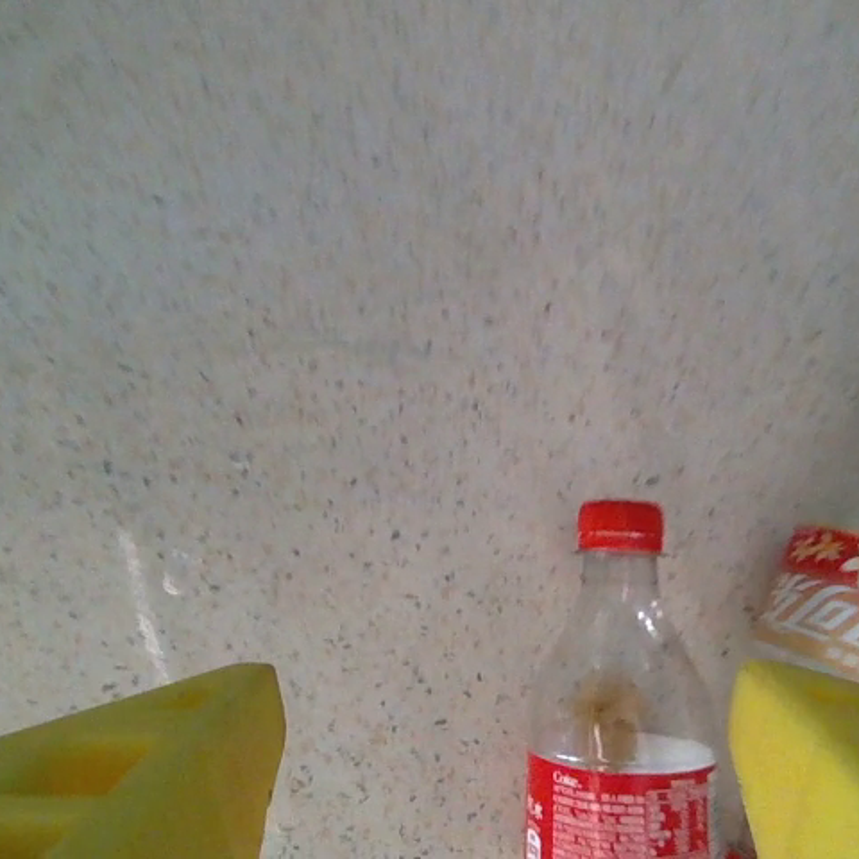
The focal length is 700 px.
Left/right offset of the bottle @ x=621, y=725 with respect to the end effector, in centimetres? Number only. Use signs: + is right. +3.9
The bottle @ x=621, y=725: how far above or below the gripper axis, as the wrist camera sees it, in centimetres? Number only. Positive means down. +11.0
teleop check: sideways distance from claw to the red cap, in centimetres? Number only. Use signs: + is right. +3.7
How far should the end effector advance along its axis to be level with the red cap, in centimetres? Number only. 12.9
